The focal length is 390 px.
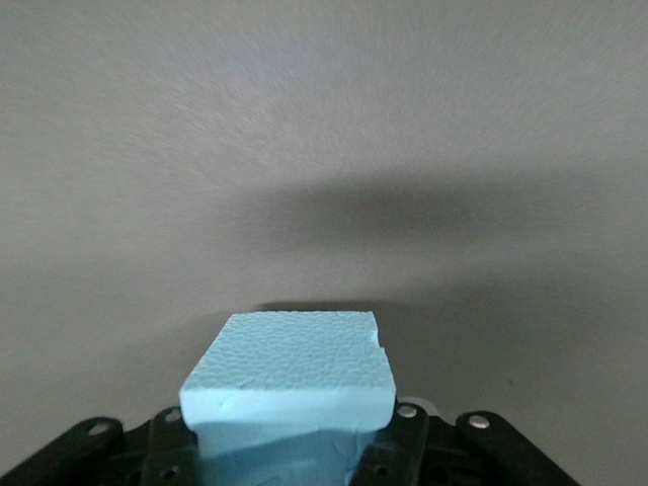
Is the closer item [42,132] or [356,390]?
[356,390]

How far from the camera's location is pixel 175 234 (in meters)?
0.168

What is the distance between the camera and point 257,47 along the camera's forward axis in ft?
0.501

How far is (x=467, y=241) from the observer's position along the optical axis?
167 millimetres

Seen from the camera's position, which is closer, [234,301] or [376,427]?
[376,427]

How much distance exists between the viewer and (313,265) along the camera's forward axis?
17.0 cm

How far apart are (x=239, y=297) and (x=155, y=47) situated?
0.107m

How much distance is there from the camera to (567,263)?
16.9 cm

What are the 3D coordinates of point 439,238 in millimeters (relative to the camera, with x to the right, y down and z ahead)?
(48, -4, 167)

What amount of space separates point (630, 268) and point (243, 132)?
0.175 m

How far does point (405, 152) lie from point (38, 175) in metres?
0.154

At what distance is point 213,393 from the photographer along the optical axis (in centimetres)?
10.3

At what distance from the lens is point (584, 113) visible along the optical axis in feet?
0.513

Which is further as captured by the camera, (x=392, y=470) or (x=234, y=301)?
(x=234, y=301)

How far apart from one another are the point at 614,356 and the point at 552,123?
0.110 metres

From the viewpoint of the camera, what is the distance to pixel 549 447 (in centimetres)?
18.7

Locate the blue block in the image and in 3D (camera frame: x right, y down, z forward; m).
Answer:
[292,371], at (-0.010, 0.035, 0.112)

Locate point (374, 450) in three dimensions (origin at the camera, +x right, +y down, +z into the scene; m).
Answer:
(0.011, 0.047, 0.091)
